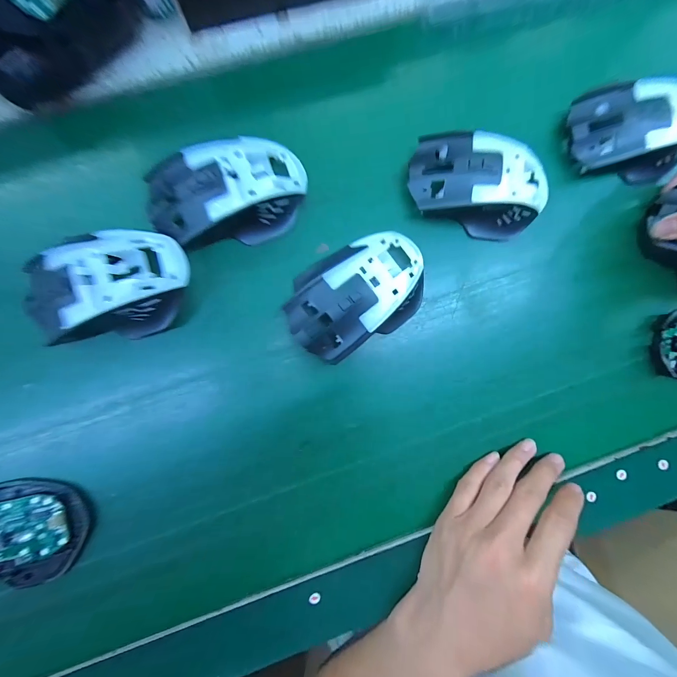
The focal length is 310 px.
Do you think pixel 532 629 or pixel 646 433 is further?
pixel 646 433

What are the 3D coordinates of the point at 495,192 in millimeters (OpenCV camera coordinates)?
(114, -106, 227)

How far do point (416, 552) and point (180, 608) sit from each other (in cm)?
18.6

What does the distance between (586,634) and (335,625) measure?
18.6 cm

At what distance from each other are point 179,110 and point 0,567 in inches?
15.09

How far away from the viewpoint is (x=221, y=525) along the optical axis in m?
0.24

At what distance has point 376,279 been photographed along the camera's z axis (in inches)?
8.74

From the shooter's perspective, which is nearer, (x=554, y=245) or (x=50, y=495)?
(x=50, y=495)

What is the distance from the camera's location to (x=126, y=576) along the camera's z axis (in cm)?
23.7

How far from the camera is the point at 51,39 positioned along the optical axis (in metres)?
0.22

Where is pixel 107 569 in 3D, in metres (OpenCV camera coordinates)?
(-0.173, 0.173, 0.234)

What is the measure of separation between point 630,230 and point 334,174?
31.6 centimetres

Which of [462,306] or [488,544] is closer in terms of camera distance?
[488,544]

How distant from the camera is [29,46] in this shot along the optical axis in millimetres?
225

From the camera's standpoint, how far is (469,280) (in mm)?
259

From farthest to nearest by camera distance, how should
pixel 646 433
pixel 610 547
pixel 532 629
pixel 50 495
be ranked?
pixel 610 547, pixel 646 433, pixel 50 495, pixel 532 629

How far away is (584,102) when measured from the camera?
0.823 ft

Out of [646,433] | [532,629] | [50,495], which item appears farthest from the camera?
[646,433]

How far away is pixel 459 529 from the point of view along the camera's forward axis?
8.86 inches

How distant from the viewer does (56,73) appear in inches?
9.09

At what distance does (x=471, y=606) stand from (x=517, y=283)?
0.776 feet

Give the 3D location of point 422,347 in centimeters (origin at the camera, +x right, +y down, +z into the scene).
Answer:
(6.8, 0.7, 25.4)

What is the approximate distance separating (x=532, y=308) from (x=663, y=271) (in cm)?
12.1
